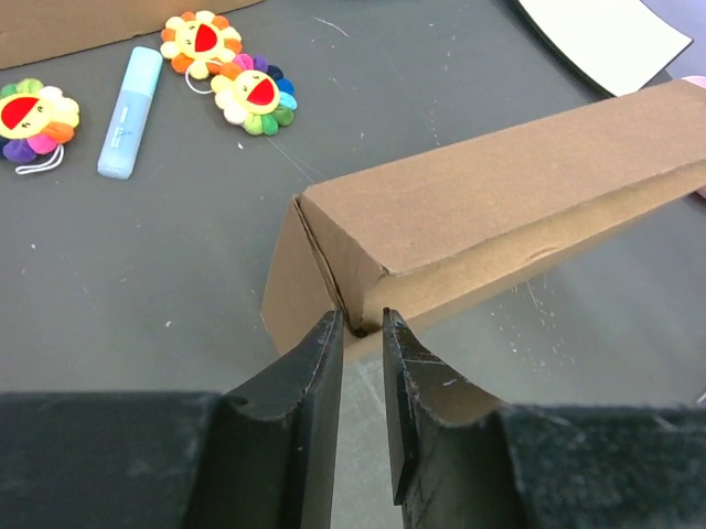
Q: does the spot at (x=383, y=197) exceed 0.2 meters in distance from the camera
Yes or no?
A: no
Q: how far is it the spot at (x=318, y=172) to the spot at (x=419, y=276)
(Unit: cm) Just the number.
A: 24.3
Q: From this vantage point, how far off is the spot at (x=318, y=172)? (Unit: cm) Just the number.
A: 38.0
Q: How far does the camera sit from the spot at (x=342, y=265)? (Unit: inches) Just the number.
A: 6.3
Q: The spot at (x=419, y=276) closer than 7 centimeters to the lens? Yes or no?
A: no
